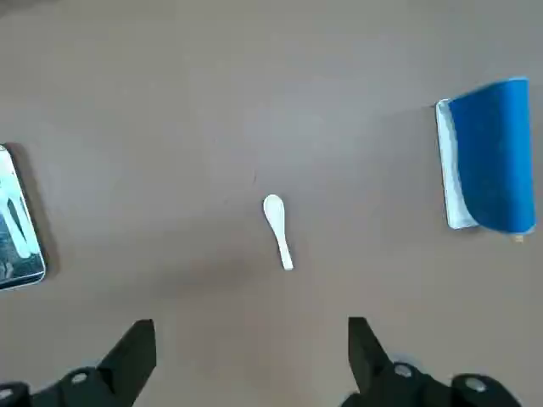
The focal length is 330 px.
Question: Along the viewing direction, how far away is the spot at [181, 125]? Roughly is fine.
Answer: Roughly 594 mm.

Question: Could you check if the spot at [267, 287] is closer to the camera than 1000 mm? (yes/no)
Answer: Yes.

Question: Depth to the spot at [103, 246], please. Roughly is fine.
Answer: Roughly 618 mm.

Question: The spot at [405, 260] — depth? Roughly is fine.
Answer: Roughly 627 mm.

